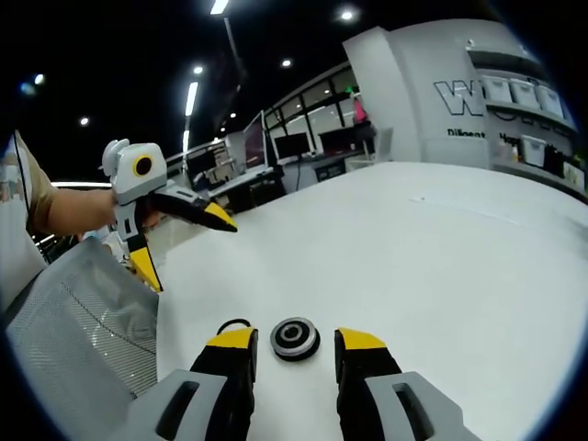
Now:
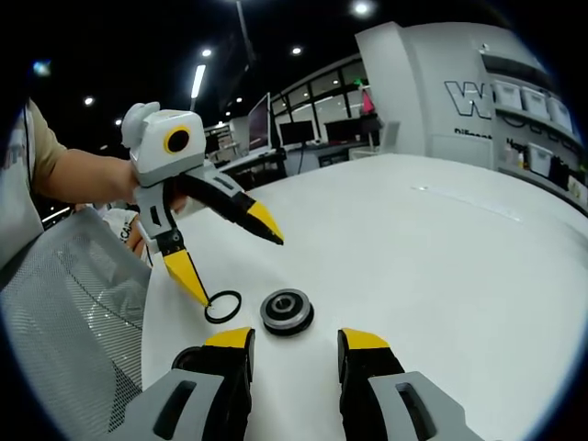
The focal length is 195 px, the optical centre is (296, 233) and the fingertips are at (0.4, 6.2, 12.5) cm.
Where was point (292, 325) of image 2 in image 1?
[300, 352]
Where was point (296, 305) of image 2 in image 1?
[303, 334]
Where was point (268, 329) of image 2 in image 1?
[277, 355]
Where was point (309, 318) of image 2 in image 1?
[315, 345]
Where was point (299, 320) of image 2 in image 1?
[307, 347]
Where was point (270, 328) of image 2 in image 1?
[279, 354]
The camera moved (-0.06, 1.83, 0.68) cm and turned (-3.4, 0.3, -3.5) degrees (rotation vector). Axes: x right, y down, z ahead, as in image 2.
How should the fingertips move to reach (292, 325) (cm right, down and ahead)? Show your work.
In image 1: (300, 352)
Lens distortion: too large to triangulate
Depth by eye ≈ 13.7 cm
Right of the camera ≈ -0.3 cm
Down from the camera ≈ 7.0 cm
Offset = (right, down, depth) - fingertips = (-0.3, 7.0, 13.7) - (0.4, 6.2, 12.5) = (-0.7, 0.8, 1.2) cm
Between the fingers? maybe
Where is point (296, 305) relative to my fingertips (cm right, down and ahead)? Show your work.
In image 1: (303, 334)
Lens distortion: too large to triangulate
Depth by eye ≈ 15.0 cm
Right of the camera ≈ 0.0 cm
Down from the camera ≈ 5.8 cm
Offset = (right, down, depth) - fingertips = (0.0, 5.8, 15.0) - (0.4, 6.2, 12.5) = (-0.4, -0.4, 2.5) cm
Between the fingers? no
